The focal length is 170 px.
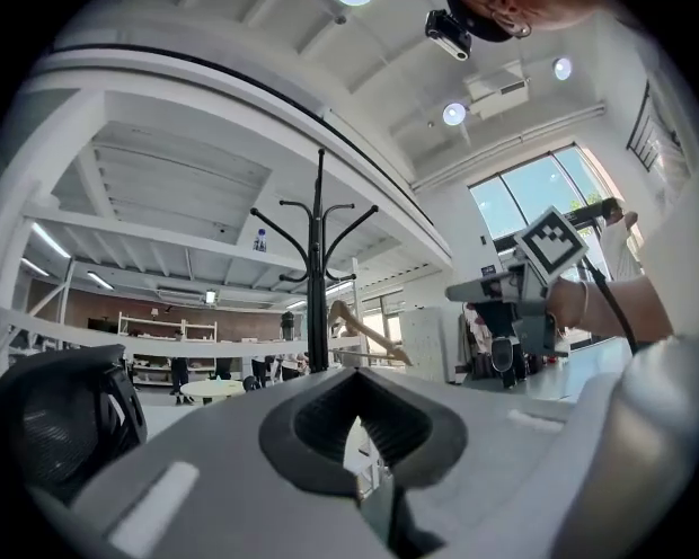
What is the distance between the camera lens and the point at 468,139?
287.9cm

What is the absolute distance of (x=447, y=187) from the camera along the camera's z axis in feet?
12.42

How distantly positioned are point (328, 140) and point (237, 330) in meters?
5.27

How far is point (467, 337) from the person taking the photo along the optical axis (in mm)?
2910

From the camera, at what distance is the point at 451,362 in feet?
10.49

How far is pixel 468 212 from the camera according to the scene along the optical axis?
3401mm

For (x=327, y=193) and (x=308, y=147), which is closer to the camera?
(x=308, y=147)

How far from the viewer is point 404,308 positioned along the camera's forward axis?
424.3cm

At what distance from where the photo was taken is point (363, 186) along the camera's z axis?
4.848 ft

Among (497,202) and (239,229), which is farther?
(497,202)

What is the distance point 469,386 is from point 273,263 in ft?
10.88

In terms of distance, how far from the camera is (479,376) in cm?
242.5

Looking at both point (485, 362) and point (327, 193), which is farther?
point (485, 362)

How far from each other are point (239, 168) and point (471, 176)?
194.50 inches

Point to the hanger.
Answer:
(369, 330)

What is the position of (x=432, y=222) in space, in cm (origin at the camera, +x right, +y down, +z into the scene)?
(212.0, -147.0, 398.0)

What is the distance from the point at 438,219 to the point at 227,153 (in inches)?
171.36

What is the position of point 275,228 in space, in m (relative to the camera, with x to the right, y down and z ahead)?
(-0.205, -0.143, 0.442)
